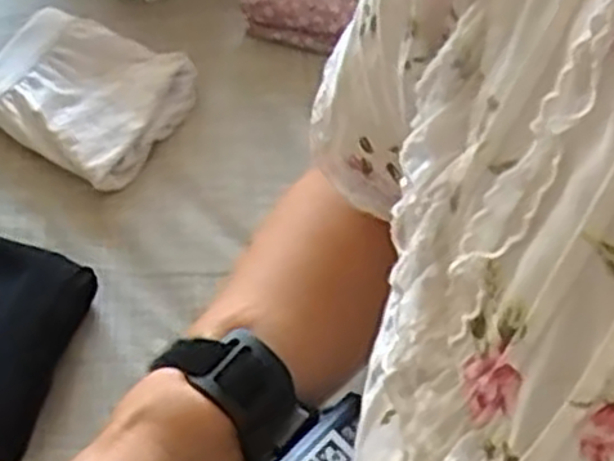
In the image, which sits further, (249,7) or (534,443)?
(249,7)

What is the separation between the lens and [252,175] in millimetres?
718

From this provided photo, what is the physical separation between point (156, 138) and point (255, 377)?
37.9 cm

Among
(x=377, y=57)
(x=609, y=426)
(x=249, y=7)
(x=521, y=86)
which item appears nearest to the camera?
(x=609, y=426)

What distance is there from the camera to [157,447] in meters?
0.36

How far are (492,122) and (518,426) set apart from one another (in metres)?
0.08

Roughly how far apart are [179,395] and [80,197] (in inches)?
14.55

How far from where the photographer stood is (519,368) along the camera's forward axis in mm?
242

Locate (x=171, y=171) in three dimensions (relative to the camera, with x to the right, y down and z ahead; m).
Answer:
(-0.109, -0.047, 0.716)

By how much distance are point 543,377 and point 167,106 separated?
544 mm

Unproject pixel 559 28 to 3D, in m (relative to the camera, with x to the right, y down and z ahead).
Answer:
(0.066, -0.053, 0.239)

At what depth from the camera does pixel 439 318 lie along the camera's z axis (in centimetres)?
26.9

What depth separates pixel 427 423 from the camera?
260mm

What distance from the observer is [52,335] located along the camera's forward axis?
0.60 m

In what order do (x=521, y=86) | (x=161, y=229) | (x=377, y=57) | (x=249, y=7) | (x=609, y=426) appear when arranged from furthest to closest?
(x=249, y=7) → (x=161, y=229) → (x=377, y=57) → (x=521, y=86) → (x=609, y=426)

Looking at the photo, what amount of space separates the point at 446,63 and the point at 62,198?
48.8cm

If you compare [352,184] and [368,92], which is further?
[352,184]

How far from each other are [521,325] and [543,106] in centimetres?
5.8

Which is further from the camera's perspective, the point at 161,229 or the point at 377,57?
the point at 161,229

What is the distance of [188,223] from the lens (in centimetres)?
69.4

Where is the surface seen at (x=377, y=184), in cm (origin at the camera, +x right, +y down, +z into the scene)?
(3.2, -2.1, 40.9)

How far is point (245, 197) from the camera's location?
70.8 centimetres

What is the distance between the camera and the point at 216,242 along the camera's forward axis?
0.69 meters
